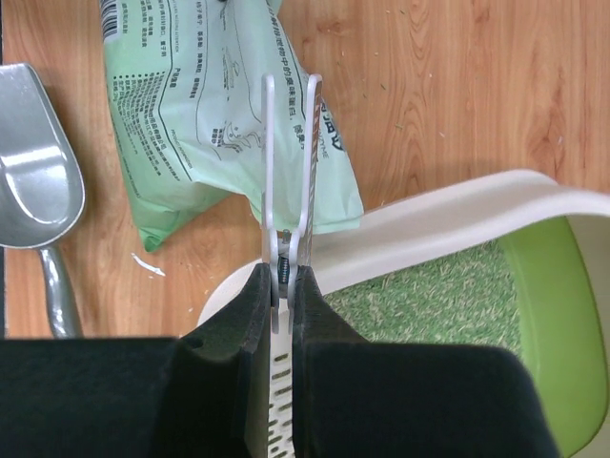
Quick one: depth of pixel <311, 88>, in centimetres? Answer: 12.3 centimetres
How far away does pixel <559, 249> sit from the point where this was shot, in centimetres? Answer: 35.5 centimetres
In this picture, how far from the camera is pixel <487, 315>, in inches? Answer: 15.6 inches
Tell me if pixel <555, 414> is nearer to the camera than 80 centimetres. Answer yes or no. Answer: yes
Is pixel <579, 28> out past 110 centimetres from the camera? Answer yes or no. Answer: no
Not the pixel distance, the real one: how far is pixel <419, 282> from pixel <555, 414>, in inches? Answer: 7.6 inches
